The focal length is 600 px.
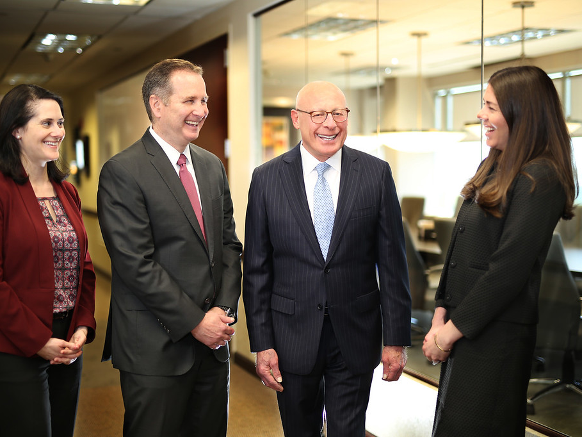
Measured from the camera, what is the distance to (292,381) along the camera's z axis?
2.21 metres

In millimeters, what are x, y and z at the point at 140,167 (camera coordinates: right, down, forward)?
(-526, -178, 2103)

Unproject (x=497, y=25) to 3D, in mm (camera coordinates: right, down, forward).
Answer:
(972, -907, 2869)

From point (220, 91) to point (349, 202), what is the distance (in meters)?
3.47

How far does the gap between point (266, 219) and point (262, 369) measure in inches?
21.8

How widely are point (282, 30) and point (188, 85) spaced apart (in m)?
2.56

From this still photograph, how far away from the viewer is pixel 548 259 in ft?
9.35

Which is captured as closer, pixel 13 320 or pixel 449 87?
pixel 13 320

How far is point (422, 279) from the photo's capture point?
4034 mm

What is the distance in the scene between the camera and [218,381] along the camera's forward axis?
7.44 feet

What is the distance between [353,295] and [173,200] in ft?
2.38

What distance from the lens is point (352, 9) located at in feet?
12.7

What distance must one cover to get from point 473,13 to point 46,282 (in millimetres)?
2318

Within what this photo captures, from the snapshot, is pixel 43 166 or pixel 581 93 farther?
pixel 581 93

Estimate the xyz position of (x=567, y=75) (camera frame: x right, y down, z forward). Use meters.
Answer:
(1.20, -0.62, 2.64)

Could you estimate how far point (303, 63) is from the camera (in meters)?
4.40

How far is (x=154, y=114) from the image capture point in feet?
7.15

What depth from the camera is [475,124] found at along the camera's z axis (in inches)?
120

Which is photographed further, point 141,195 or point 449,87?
point 449,87

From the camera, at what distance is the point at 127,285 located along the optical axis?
2064 millimetres

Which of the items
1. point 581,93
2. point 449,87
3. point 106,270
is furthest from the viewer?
point 106,270

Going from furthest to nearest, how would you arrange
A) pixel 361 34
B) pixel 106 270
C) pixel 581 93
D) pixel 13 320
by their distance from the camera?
1. pixel 106 270
2. pixel 361 34
3. pixel 581 93
4. pixel 13 320

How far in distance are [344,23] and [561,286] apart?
7.05ft
